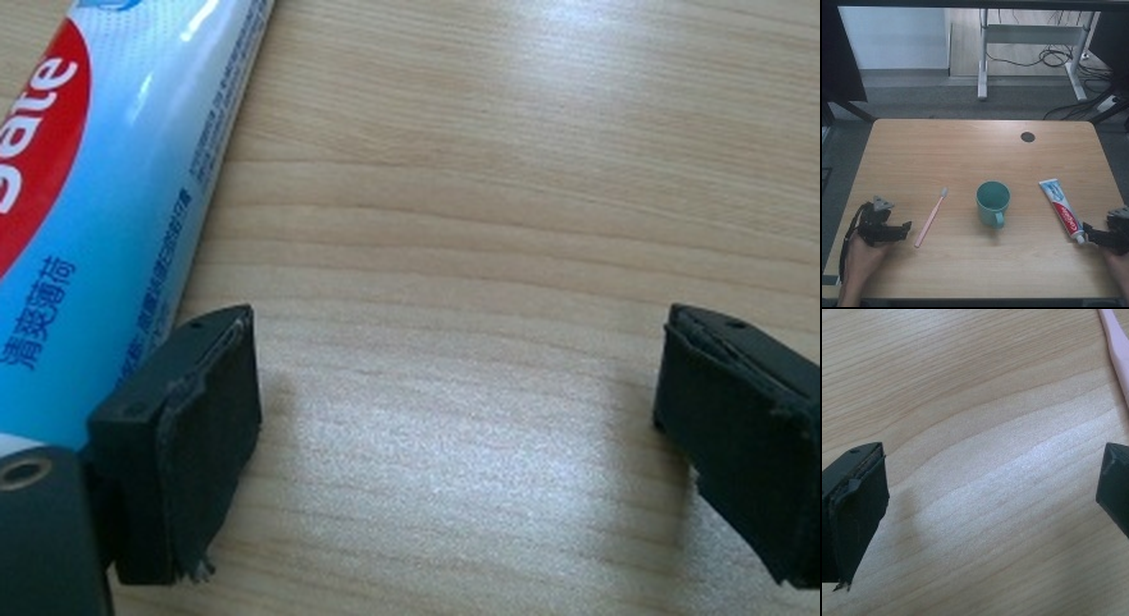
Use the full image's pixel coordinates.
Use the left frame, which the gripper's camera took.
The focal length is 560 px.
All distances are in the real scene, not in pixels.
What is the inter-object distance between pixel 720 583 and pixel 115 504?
3.82 inches

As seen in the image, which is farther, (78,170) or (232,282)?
(232,282)

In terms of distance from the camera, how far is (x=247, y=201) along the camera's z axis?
0.437 ft

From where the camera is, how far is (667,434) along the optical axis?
0.108 m

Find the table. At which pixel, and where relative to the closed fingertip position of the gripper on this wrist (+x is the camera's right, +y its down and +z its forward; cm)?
(534, 116), offset (2.4, -5.7, 3.4)

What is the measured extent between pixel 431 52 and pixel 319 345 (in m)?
0.094

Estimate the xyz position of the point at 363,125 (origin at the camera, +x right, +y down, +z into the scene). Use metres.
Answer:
(-0.012, -0.048, 0.145)

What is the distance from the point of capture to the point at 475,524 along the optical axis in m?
0.100

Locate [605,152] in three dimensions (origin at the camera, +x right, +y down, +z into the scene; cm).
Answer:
(5.0, -3.9, 14.1)

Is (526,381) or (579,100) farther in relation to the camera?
(579,100)

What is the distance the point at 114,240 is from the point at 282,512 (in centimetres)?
5.6

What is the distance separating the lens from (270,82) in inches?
6.00

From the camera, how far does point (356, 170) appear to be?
0.138 metres

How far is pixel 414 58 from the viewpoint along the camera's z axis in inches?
6.20

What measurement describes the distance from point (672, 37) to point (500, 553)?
151mm

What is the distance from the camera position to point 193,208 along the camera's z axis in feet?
0.373

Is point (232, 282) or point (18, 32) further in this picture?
point (18, 32)

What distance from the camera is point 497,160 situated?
0.458 ft
